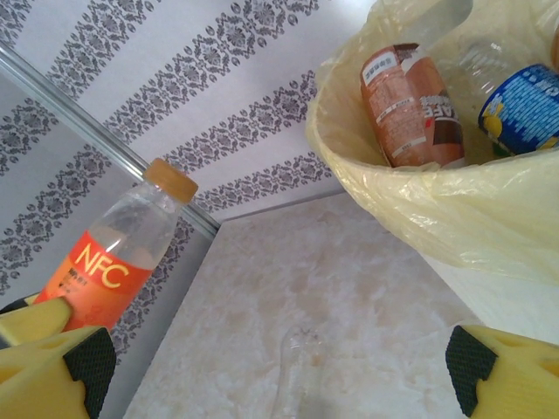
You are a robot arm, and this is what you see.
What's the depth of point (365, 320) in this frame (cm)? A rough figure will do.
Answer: 46 cm.
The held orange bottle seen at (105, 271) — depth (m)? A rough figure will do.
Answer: 0.24 m.
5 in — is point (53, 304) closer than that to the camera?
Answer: No.
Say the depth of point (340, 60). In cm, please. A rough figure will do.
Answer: 28 cm.
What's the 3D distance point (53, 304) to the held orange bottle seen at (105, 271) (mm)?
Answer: 38 mm.
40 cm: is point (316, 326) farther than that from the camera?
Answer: Yes.
